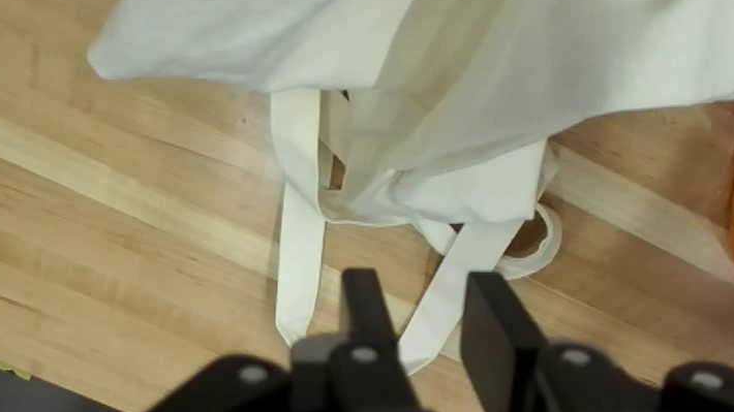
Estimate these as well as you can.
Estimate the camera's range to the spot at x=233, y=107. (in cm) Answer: about 39.5 centimeters
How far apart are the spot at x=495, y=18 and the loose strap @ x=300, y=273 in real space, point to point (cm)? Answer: about 22.6 centimeters
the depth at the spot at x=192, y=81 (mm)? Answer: about 388 millimeters
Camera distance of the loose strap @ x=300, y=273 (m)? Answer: about 0.442 meters
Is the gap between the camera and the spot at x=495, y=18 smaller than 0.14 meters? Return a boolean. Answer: false
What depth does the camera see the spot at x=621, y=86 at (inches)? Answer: about 8.5 inches
